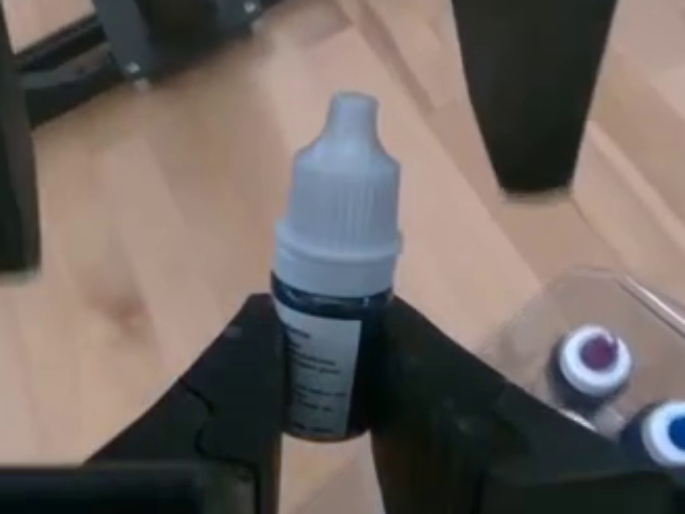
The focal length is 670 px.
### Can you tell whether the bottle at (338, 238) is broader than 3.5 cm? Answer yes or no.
no

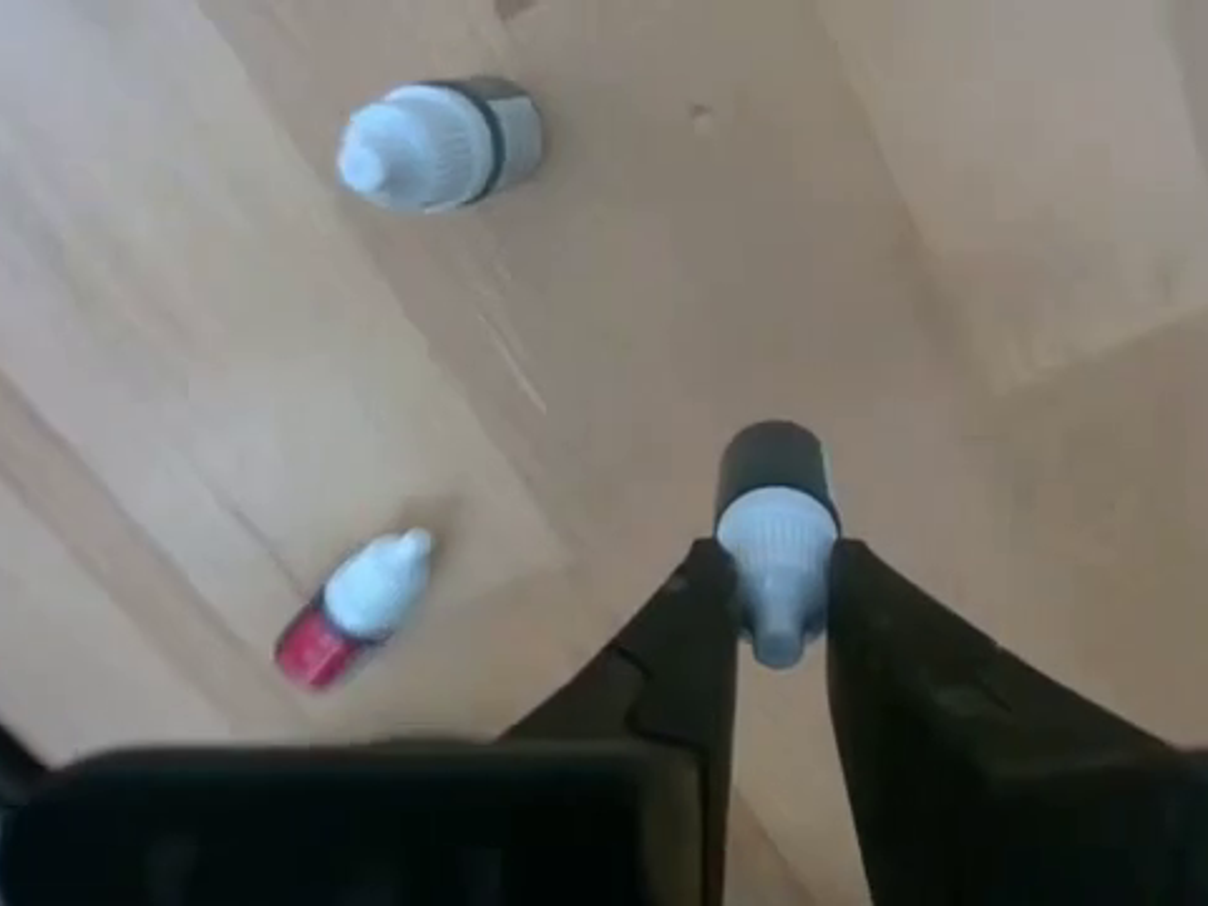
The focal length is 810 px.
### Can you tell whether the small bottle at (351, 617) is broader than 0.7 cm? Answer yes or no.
yes

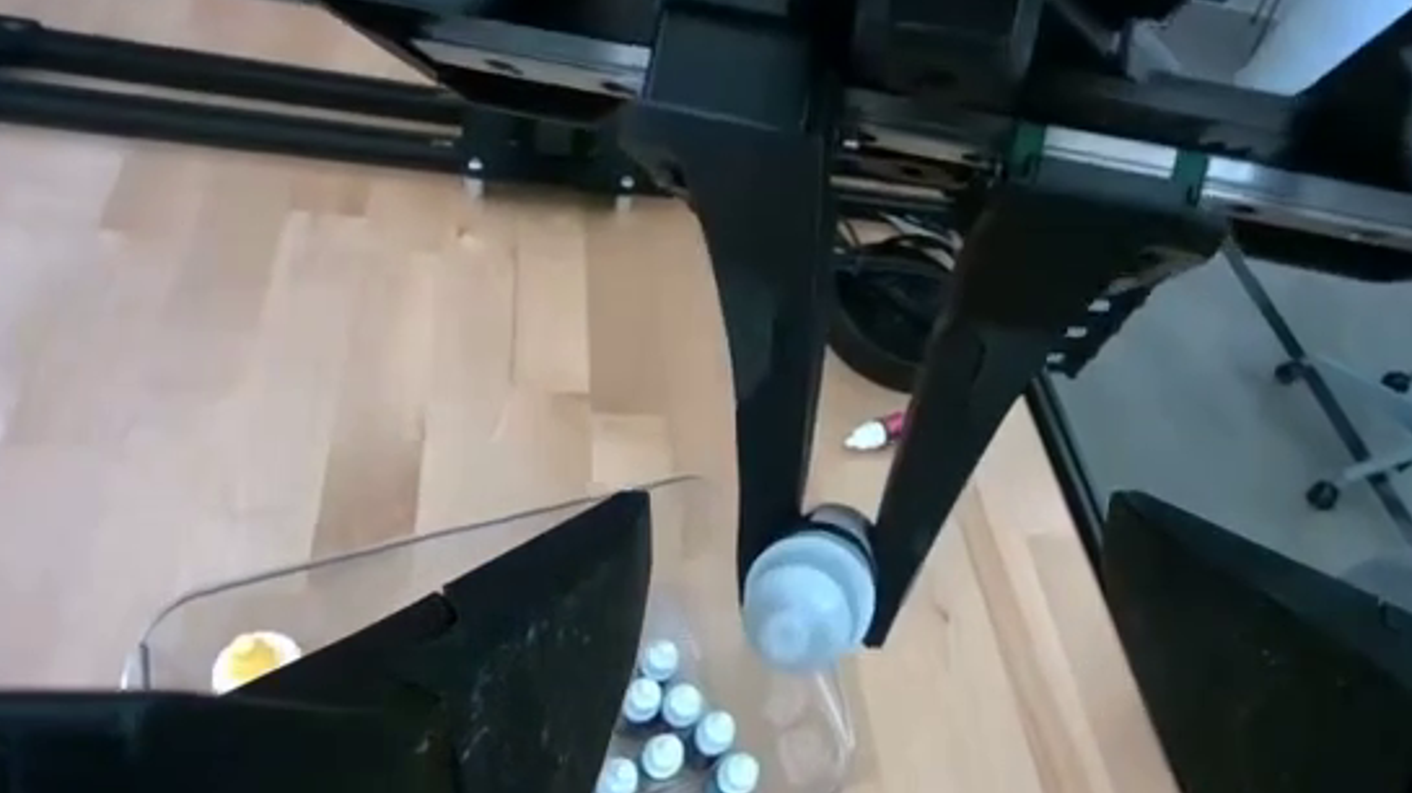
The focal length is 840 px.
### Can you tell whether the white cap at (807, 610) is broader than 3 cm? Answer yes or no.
no

